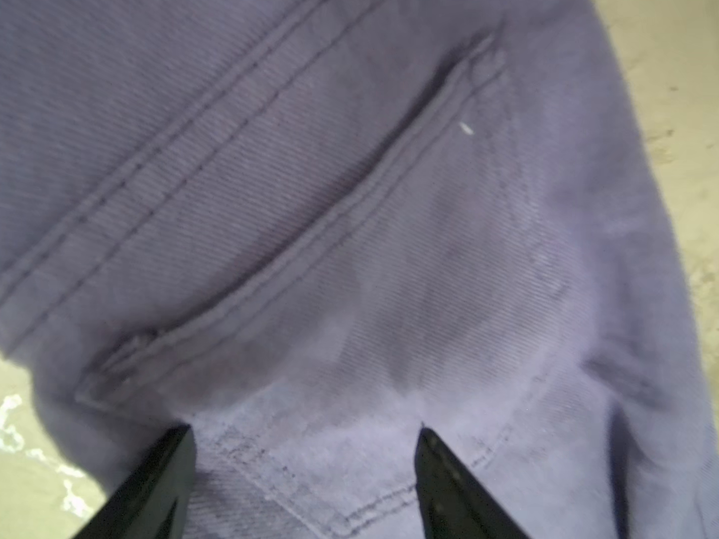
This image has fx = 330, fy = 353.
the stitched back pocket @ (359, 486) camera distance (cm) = 13.3
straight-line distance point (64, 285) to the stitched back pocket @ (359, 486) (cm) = 12.1
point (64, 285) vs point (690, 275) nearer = point (64, 285)
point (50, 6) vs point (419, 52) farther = point (419, 52)
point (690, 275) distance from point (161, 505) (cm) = 21.2
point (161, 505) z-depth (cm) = 7.1
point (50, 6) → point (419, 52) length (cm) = 9.1
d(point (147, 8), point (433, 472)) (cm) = 12.3
